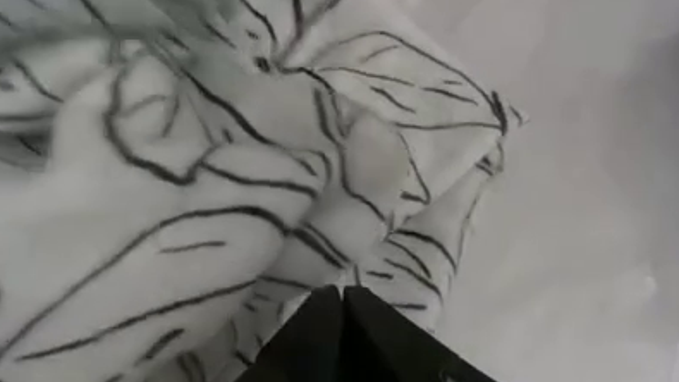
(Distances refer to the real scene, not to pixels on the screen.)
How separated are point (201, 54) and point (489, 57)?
102 mm

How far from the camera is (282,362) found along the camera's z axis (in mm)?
72

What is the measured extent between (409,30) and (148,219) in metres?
0.101

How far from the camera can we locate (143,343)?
10.3cm

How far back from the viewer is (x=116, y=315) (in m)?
0.101

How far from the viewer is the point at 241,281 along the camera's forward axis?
0.376 feet

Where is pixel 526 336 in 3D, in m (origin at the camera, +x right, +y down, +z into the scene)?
(0.051, 0.040, 0.155)

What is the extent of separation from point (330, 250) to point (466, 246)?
0.048 m

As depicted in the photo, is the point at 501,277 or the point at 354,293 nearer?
the point at 354,293

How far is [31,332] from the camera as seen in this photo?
95 millimetres

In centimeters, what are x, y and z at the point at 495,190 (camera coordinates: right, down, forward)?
(4.6, 0.0, 17.1)

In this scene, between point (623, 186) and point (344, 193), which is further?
point (623, 186)

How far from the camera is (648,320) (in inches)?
6.79

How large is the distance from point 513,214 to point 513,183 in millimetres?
10

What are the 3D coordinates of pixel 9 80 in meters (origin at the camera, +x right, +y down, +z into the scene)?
(-0.067, -0.023, 0.108)

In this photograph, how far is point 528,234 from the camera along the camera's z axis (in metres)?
0.169

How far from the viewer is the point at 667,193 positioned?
0.642 feet

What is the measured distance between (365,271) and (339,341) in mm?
57

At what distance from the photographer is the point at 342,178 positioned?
5.32 inches

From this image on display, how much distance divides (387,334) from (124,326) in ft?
0.169
